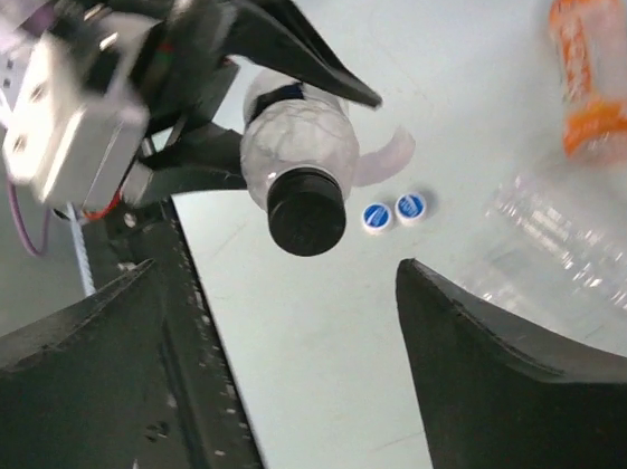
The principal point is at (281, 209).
Query: If the gripper had to move its fingertip point to the orange bottle, what x, y, z displacement in centimetres along the camera axes (x right, y down, z forward) would that be?
Result: (27.6, -8.5, 25.3)
